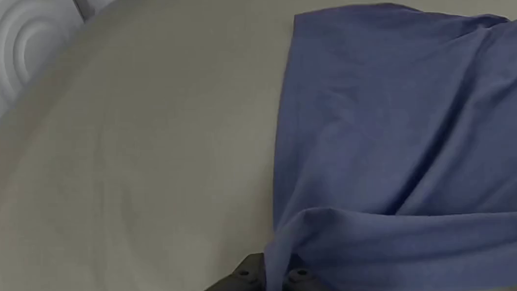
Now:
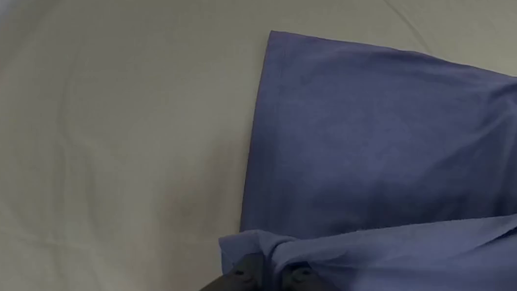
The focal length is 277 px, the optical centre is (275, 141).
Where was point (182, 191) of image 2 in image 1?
[215, 201]
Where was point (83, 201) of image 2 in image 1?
[122, 221]
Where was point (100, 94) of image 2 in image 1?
[134, 129]
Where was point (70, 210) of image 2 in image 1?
[110, 230]
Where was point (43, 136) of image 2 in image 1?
[83, 170]
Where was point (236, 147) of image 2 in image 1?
[263, 157]
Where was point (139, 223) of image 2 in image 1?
[175, 234]
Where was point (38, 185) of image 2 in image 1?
[79, 211]
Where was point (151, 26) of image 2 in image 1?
[176, 68]
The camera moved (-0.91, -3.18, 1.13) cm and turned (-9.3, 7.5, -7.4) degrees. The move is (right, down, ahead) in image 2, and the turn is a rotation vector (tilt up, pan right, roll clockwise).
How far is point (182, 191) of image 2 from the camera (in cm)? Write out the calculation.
Same point in image 1: (215, 201)
Lens distortion: small
Without the rotation = (215, 201) rotated by (9.3, -7.5, 7.4) degrees = (173, 146)
Disparity in y = 146 - 191 = -45 px
Pixels from centre = 146 - 141 = 5 px
Depth = (focal length * move down - pixels from centre * move ahead) / disparity = (277 * (-3.18) - 5 * 1.13) / (-45) = (-880.86 - 5.65) / (-45) = -886.51 / (-45) = 19.7 cm
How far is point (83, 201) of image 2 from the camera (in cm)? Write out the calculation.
Same point in image 1: (122, 221)
Lens distortion: too large to triangulate
Depth by eye: about 18.6 cm
